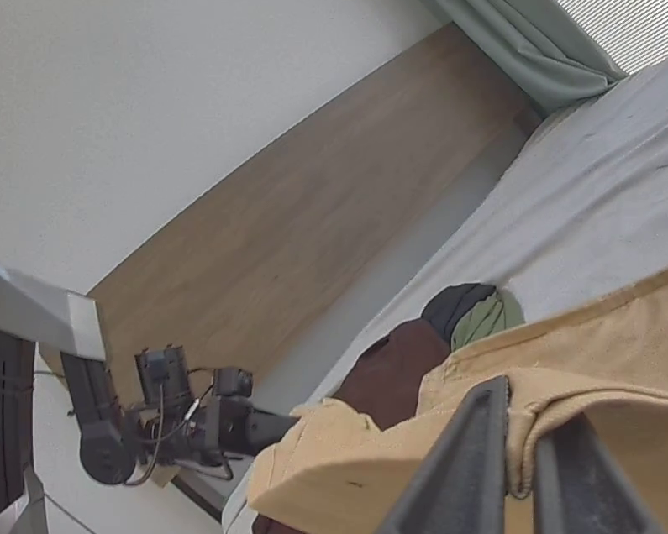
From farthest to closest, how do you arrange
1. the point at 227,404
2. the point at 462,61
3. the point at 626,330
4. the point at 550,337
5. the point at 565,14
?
1. the point at 462,61
2. the point at 565,14
3. the point at 227,404
4. the point at 550,337
5. the point at 626,330

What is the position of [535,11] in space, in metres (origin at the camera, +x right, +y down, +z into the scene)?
(0.540, -0.730, 1.011)

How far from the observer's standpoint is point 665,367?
0.900ft

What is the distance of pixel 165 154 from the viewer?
107.5 cm

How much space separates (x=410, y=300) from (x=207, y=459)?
1.738 feet

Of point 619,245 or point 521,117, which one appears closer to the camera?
point 619,245

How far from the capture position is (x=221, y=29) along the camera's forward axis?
44.37 inches

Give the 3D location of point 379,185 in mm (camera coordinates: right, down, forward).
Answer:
(115, -212, 1159)

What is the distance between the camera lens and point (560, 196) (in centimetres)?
71.0

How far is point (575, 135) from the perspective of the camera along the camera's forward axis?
0.918 m

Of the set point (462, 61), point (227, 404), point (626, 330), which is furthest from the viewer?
point (462, 61)

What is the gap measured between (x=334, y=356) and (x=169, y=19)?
0.959 m

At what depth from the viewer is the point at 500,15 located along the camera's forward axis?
1.070 meters

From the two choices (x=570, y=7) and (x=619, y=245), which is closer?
(x=619, y=245)

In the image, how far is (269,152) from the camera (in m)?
1.121

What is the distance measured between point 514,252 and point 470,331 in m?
0.211

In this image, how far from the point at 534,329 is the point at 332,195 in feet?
2.462

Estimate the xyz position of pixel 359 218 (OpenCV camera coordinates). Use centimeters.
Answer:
(6.1, -12.1, 113.5)

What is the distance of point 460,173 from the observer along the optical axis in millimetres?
1206

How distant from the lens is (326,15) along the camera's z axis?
1.198 meters

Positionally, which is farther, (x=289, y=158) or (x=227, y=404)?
(x=289, y=158)

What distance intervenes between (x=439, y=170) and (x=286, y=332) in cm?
59.3

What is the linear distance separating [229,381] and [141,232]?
622mm
